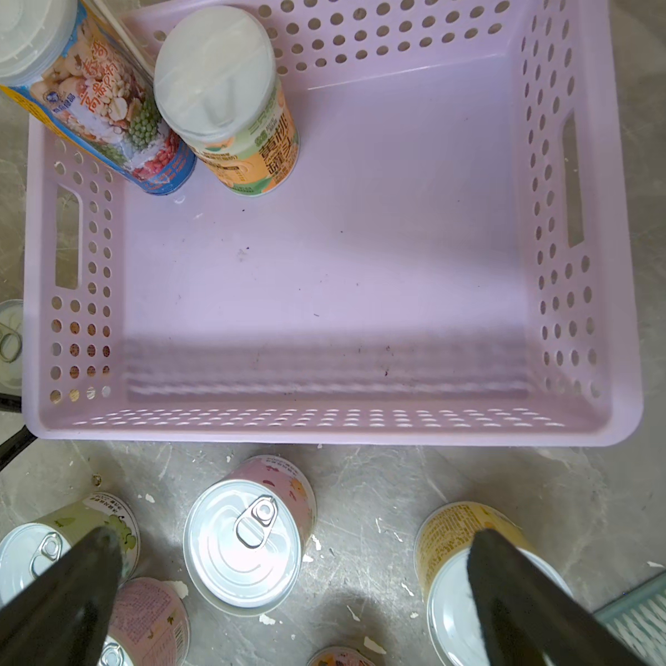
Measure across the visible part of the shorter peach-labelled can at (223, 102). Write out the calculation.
Physical span ≈ 7.3 cm
Edges: (165, 120), (281, 86)
Span in the image = √((281 − 165)² + (120 − 86)²) = 121 px
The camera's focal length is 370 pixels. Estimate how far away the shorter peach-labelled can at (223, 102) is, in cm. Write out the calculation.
Depth = focal length × physical span / span in the image = 370 × 7.3 / 121 = 22.3 cm
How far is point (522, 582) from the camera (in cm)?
7.4
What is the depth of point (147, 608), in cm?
27.4
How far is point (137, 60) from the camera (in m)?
0.234
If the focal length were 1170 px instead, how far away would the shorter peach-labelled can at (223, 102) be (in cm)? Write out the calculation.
Depth = focal length × physical span / span in the image = 1170 × 7.3 / 121 = 70.6 cm
